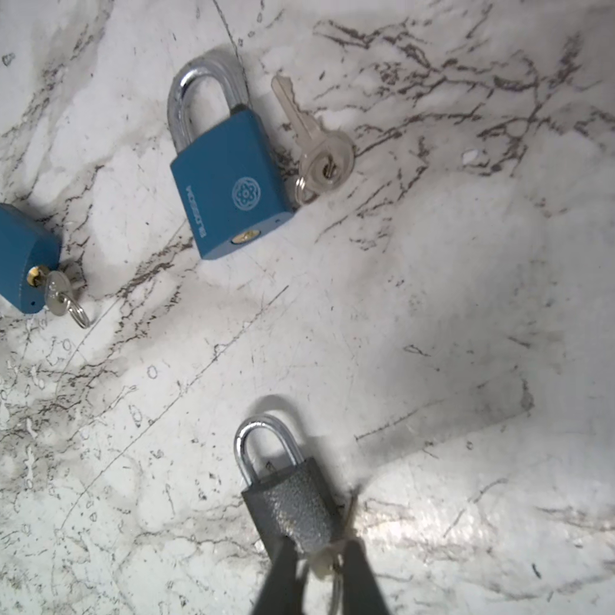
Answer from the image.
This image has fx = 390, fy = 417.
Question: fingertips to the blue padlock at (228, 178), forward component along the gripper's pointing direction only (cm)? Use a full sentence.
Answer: The forward distance from the fingertips along the gripper's axis to the blue padlock at (228, 178) is 7.9 cm.

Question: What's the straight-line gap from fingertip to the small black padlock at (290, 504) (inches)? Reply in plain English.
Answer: Straight-line range from the fingertips to the small black padlock at (290, 504): 1.8 in.

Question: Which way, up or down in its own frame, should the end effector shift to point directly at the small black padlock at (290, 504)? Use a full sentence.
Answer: To aim directly at the small black padlock at (290, 504), the end effector must shift, in its own frame, down.

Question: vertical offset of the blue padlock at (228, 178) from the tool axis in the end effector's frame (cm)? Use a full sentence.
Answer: The gripper's vertical error to the blue padlock at (228, 178), expressed in its own frame, is 7.3 cm up.

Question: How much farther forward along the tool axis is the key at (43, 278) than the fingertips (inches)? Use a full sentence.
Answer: Ignoring sideways offset, the key at (43, 278) is ahead of the fingertips along the tool axis by 4.5 in.

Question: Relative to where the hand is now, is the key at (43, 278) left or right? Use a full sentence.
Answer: In the photo, the key at (43, 278) is found to the left of the gripper.

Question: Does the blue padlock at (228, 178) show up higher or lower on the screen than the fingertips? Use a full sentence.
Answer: The blue padlock at (228, 178) is higher in the photo.

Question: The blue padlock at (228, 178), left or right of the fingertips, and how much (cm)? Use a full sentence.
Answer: The lateral shift required before the jaws line up with the blue padlock at (228, 178) is 3.0 cm left.

